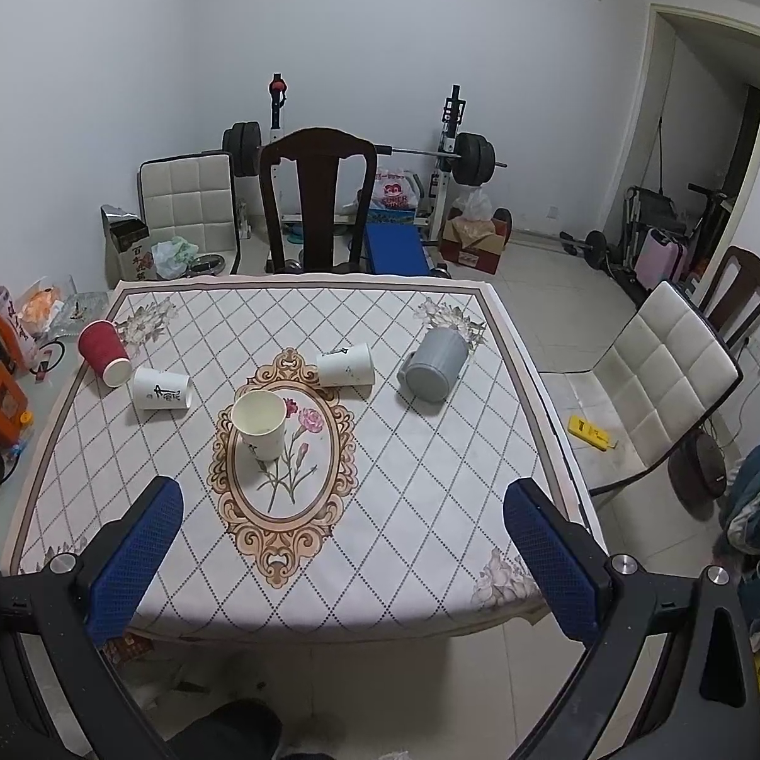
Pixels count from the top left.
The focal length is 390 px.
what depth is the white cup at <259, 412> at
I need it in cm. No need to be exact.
51 centimeters
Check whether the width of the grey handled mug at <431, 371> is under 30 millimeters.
Nope
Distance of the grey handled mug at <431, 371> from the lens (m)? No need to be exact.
0.59 meters
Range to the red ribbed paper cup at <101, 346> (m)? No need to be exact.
0.60 meters
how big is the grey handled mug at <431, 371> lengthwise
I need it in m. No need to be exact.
0.13 meters
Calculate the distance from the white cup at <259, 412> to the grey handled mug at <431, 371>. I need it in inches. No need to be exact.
10 inches
